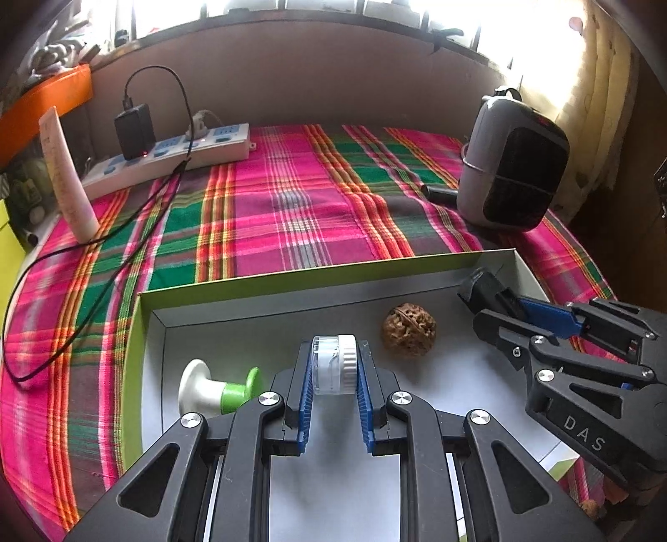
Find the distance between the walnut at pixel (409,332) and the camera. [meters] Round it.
0.12 meters
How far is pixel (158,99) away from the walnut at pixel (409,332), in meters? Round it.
0.52 meters
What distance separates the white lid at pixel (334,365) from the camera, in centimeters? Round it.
10 centimeters
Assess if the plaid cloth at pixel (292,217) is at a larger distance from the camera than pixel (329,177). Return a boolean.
false
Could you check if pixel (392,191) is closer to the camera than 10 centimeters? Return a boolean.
false
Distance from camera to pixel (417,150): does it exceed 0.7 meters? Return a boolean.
false
